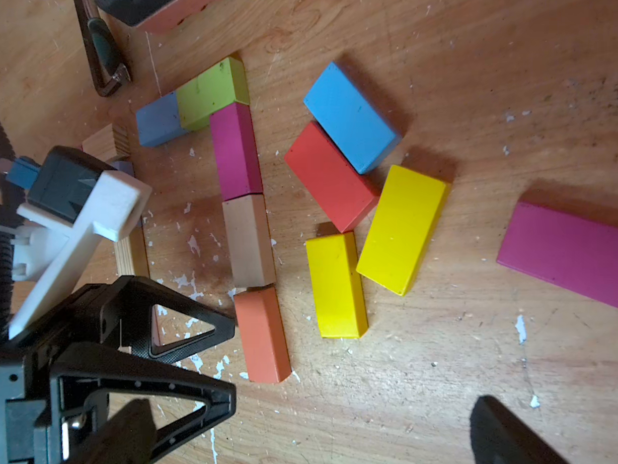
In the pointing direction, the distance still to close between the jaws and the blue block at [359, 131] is 130 millimeters.
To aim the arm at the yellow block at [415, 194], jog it 51 millimeters right and 23 millimeters up.
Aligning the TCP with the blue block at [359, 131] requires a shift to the right.
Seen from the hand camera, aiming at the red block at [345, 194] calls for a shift up.
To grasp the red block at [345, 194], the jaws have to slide right.
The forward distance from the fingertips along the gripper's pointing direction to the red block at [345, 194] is 121 millimeters.
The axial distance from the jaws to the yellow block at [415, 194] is 100 millimeters.
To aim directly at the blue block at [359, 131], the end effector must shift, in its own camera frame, up.
